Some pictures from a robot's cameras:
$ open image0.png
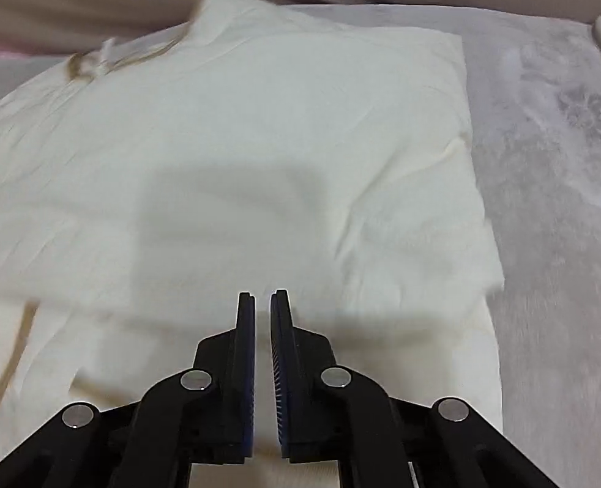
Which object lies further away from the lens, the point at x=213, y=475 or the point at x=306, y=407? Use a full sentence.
Comparing how far the point at x=213, y=475 and the point at x=306, y=407 are from the camera, the farther is the point at x=213, y=475.
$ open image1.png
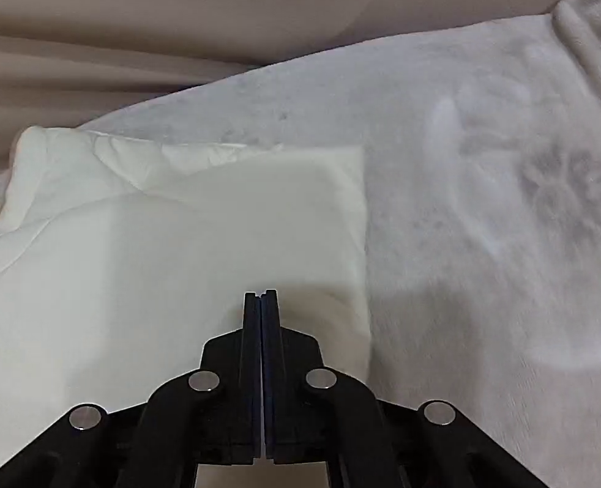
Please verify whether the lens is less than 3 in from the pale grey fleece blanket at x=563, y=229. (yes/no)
No.
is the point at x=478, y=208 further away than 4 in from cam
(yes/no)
Yes.
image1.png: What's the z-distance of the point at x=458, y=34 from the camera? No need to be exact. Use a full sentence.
Looking through the camera, the point at x=458, y=34 is about 9 in away.
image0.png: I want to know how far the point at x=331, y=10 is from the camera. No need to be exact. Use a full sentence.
The point at x=331, y=10 appears at a camera distance of 12 in.
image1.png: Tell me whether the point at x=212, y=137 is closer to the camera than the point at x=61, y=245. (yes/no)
No.
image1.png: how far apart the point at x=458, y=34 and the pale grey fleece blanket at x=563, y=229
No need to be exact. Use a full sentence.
The distance from the point at x=458, y=34 to the pale grey fleece blanket at x=563, y=229 is 7 in.
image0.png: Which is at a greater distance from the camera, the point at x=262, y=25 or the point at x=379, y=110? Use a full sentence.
Between the point at x=262, y=25 and the point at x=379, y=110, the one lying at greater depth is the point at x=262, y=25.
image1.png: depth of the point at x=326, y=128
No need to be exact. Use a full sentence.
The point at x=326, y=128 appears at a camera distance of 8 in.
